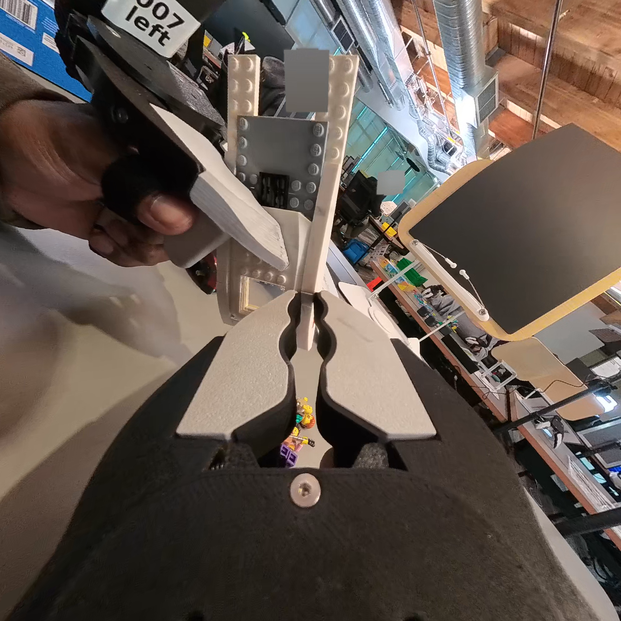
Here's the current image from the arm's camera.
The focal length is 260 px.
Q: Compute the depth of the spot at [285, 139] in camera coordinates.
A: Somewhere near 123 millimetres.
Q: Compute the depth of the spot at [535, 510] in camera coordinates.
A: Somewhere near 462 millimetres.
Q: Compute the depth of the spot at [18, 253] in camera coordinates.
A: Somewhere near 175 millimetres.
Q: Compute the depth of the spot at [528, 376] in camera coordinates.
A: Somewhere near 1569 millimetres.
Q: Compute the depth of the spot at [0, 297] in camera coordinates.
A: Somewhere near 153 millimetres.
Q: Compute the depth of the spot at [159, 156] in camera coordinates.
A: Somewhere near 115 millimetres.
